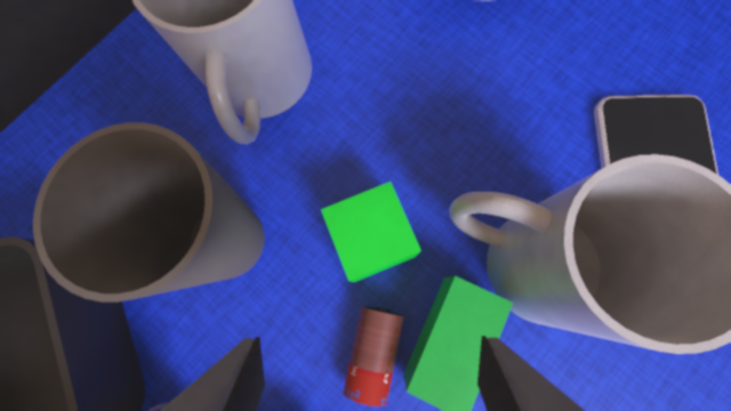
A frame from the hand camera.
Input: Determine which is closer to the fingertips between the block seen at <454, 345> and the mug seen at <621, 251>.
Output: the block
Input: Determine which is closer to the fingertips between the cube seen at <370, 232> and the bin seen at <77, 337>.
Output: the cube
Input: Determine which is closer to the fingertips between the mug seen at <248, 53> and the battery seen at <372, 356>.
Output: the battery
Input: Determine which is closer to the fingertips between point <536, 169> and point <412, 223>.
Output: point <412, 223>
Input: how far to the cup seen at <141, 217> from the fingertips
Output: 16.6 cm
